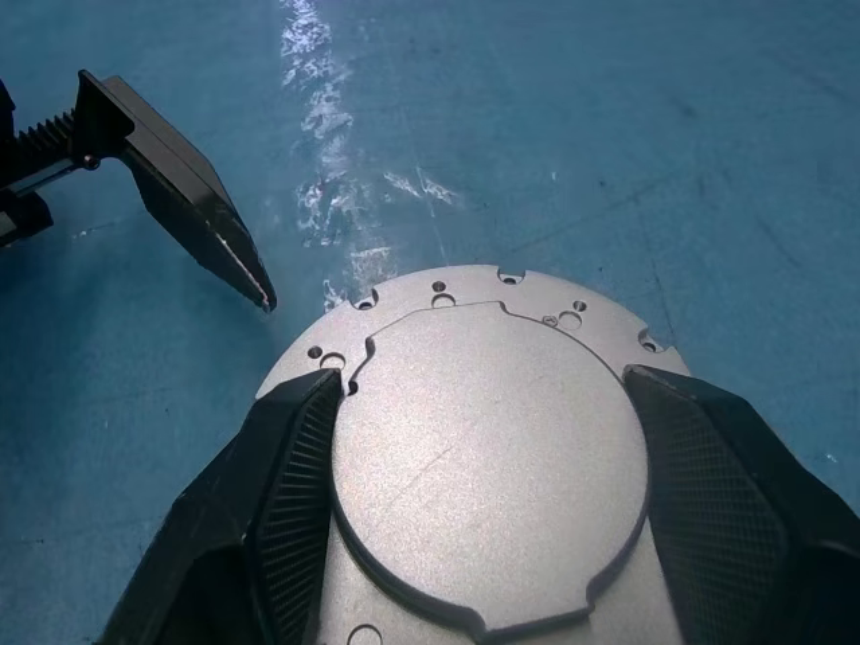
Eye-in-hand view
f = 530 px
The smooth grey round lid @ (491,462) is roughly 5cm across.
Along the camera's viewing axis, the smooth grey round lid @ (491,462) is 9cm out.
